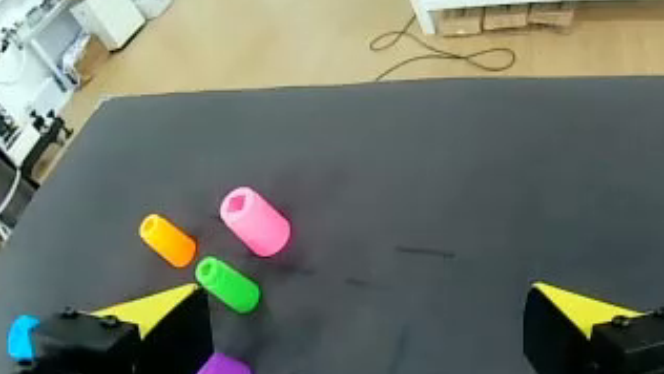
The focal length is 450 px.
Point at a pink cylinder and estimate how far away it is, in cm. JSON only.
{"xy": [244, 209], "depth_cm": 33.9}
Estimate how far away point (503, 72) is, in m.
1.469
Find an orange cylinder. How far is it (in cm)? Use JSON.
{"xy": [160, 234], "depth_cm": 37.1}
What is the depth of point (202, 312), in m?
0.107
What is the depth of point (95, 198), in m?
0.559
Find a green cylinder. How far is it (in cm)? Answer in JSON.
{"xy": [230, 286], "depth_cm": 31.6}
